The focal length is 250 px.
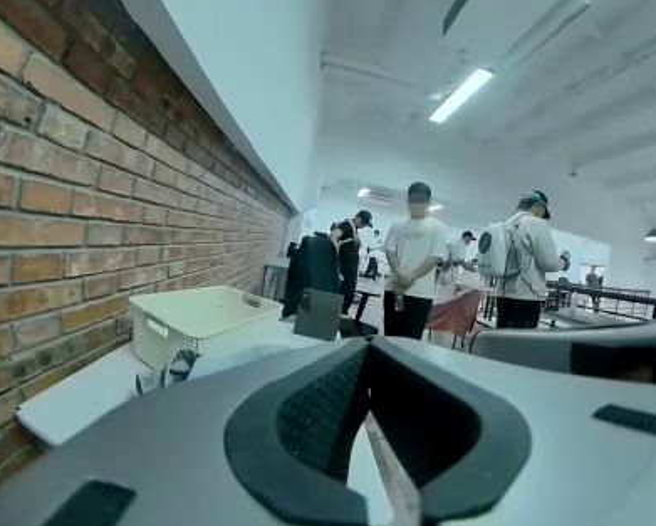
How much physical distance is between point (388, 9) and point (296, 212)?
8.565ft

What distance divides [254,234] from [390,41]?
2.197 m

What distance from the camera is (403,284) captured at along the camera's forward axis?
1721 mm

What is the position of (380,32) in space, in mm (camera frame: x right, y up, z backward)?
(416, 2125, -1723)

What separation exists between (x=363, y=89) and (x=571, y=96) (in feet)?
8.709

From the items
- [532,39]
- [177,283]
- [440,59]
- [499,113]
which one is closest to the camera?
[177,283]

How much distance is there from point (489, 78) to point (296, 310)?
2644 millimetres

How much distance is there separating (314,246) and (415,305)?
952 millimetres

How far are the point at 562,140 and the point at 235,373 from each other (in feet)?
15.983

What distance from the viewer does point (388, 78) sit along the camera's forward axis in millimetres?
2048

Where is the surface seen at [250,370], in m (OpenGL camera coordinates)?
(-0.029, -0.041, -0.094)

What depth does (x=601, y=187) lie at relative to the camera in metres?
2.924

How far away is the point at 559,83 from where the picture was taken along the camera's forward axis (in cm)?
165.5

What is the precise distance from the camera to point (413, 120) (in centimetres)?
311.6

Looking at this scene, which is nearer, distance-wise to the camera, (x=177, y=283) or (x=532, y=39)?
(x=177, y=283)

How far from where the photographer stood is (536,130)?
8.705ft

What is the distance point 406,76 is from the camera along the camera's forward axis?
204.8 cm

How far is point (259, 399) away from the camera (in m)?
0.076

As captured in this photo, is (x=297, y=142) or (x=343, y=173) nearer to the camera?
(x=297, y=142)

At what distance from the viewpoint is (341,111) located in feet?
10.681

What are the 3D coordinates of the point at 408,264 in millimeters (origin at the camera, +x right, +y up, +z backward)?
(579, -21, -1769)

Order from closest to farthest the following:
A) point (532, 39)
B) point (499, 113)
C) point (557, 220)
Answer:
point (532, 39) < point (499, 113) < point (557, 220)

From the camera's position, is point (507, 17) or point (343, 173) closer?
point (507, 17)
